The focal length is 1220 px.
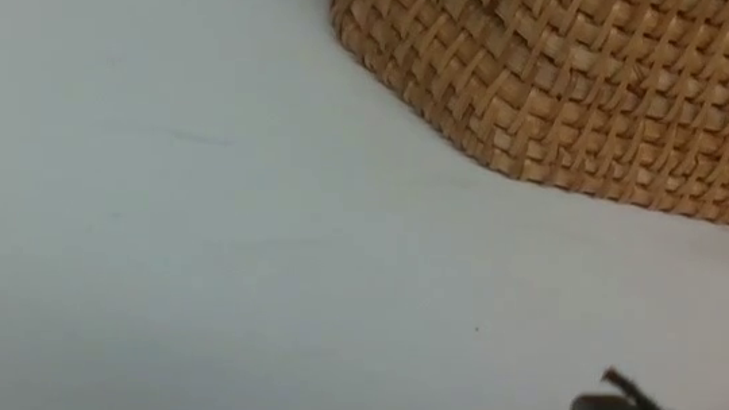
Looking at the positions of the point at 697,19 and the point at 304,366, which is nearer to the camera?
the point at 304,366

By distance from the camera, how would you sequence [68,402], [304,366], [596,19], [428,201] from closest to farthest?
[68,402]
[304,366]
[596,19]
[428,201]

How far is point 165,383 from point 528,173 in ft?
0.388

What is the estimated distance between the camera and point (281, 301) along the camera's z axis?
0.262 meters

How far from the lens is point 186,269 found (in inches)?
10.18

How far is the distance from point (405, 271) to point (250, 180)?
0.042 m

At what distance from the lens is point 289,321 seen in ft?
0.849

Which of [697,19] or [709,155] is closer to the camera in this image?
[697,19]

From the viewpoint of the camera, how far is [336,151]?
30.0 centimetres

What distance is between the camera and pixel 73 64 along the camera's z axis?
0.289m

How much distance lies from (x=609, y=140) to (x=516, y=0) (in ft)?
0.150

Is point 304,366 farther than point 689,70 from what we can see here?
No

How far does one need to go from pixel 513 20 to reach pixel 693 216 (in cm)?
8.2

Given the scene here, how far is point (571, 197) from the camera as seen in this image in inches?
12.58

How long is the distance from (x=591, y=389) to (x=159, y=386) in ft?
0.324

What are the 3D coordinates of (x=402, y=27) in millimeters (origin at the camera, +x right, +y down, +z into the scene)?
(10, -45, 310)

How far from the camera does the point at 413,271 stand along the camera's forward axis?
0.281 metres

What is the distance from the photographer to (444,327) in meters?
0.274

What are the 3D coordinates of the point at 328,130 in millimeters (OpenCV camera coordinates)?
(-9, -19, 304)

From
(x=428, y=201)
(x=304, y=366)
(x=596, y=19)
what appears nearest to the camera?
(x=304, y=366)

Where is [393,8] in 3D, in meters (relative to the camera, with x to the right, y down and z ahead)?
(0.007, -0.050, 0.311)

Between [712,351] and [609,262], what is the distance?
0.103ft

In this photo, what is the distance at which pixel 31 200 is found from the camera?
0.843 ft
